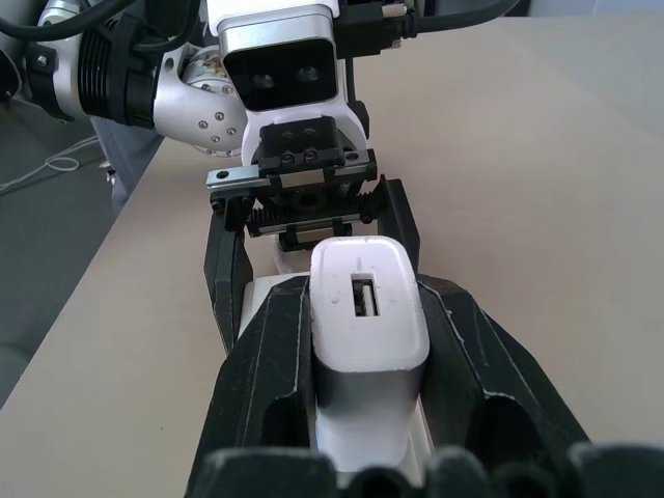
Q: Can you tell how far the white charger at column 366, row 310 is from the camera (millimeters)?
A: 85 mm.
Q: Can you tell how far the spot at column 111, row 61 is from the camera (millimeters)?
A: 231 mm.
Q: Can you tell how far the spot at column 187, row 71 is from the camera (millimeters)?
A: 251 mm.
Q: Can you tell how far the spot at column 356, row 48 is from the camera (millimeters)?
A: 165 mm.
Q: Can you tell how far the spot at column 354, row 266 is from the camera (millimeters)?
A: 91 mm.
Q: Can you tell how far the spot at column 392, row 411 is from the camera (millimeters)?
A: 82 mm.
